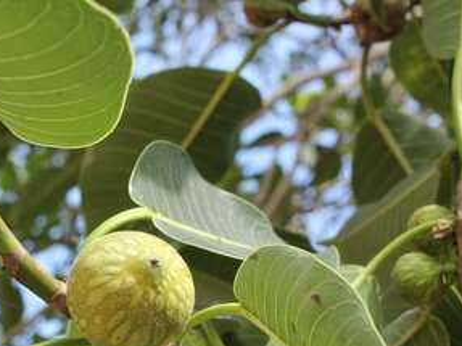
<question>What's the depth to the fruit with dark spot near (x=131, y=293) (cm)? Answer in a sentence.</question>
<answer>The fruit with dark spot near (x=131, y=293) sits 46.4 cm from the camera.</answer>
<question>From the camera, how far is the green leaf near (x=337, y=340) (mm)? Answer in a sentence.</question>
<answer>The green leaf near (x=337, y=340) has a depth from the camera of 459 mm.</answer>
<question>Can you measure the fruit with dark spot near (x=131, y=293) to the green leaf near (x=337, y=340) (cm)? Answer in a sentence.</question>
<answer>From the fruit with dark spot near (x=131, y=293) to the green leaf near (x=337, y=340) it is 6.3 cm.</answer>
